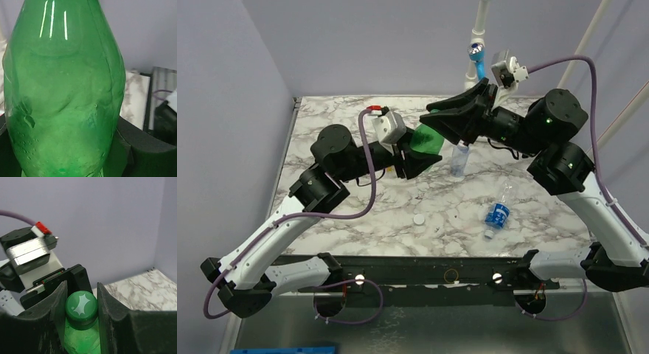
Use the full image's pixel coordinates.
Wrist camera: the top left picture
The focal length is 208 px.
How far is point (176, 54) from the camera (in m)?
0.76
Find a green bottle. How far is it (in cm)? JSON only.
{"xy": [63, 97], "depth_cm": 7.4}
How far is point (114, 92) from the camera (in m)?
0.08
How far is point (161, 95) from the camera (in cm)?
72.5
